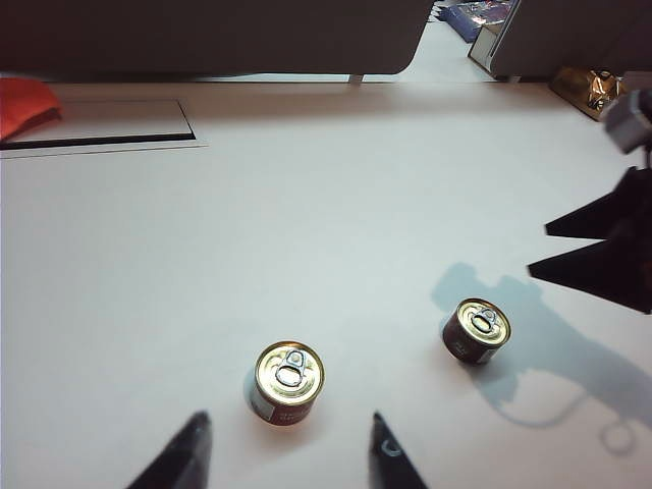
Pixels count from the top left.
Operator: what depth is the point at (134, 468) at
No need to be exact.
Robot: The distance between the lens and the point at (134, 468) is 13 in.
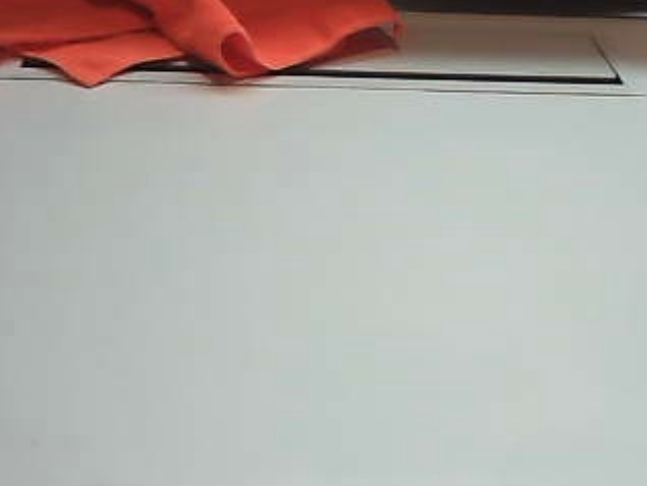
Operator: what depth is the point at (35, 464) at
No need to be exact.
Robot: The distance between the lens and the point at (35, 464) is 12 in.
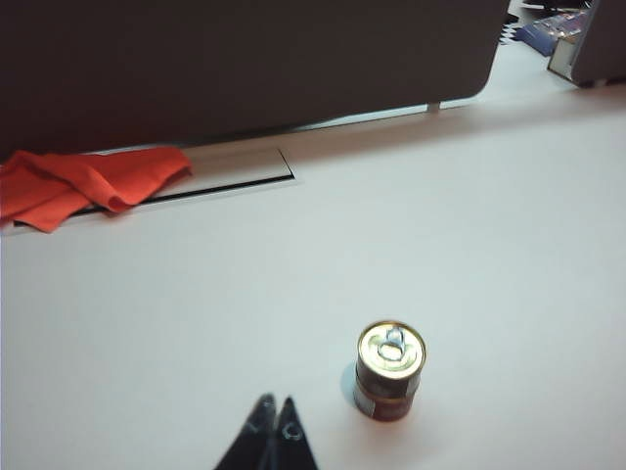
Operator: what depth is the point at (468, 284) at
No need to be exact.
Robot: The distance between the lens and the point at (468, 284) is 20 in.
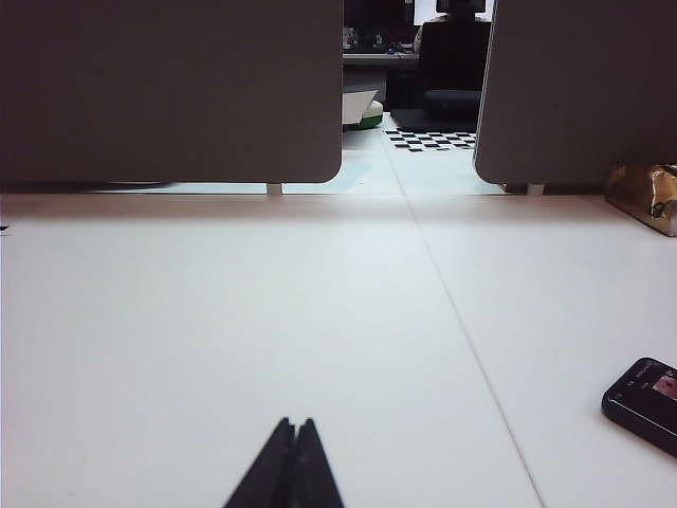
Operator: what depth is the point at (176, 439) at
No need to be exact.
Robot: The distance between the lens and the point at (176, 439) is 12 in.
